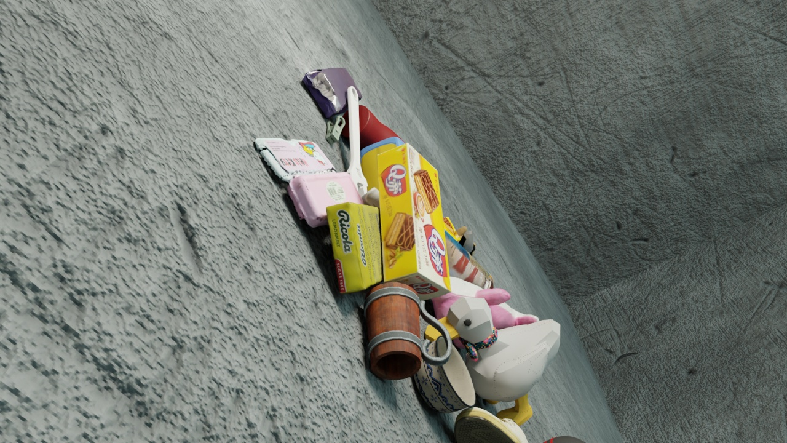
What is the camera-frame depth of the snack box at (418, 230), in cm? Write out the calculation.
Opposite edges: (409, 144), (419, 296)
True size across the view: about 24.3 cm
Size in pixels = sqrt((419 - 409)^2 + (296 - 144)^2) = 152 px
Focal length: about 560 px
Distance = focal length * true size / size in pixels = 560 * 24.3 / 152 = 89.5 cm
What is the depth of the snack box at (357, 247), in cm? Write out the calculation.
Opposite edges: (350, 202), (363, 290)
True size across the view: about 13.2 cm
Size in pixels = sqrt((363 - 350)^2 + (290 - 202)^2) = 89 px
Distance = focal length * true size / size in pixels = 560 * 13.2 / 89 = 83.1 cm
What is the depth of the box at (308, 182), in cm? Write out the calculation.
Opposite edges: (266, 137), (323, 225)
True size across the view: about 15.9 cm
Size in pixels = sqrt((323 - 266)^2 + (225 - 137)^2) = 105 px
Distance = focal length * true size / size in pixels = 560 * 15.9 / 105 = 84.8 cm
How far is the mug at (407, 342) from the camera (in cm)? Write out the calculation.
Opposite edges: (398, 282), (398, 380)
True size across the view: about 13.4 cm
Size in pixels = 380 - 282 = 98 px
Distance = focal length * true size / size in pixels = 560 * 13.4 / 98 = 76.6 cm
